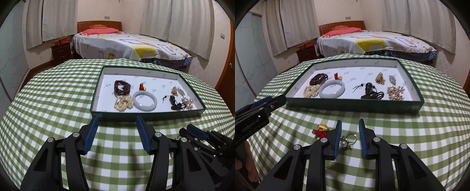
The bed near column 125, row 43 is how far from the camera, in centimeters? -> about 55.1 cm
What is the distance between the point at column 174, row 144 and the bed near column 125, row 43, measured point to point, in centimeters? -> about 62.8 cm
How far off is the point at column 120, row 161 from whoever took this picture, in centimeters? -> about 12.5 cm
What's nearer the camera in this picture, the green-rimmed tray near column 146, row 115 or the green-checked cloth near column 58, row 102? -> the green-rimmed tray
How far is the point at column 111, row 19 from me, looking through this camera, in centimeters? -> about 201.6 cm
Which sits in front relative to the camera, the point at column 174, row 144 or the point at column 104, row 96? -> the point at column 174, row 144
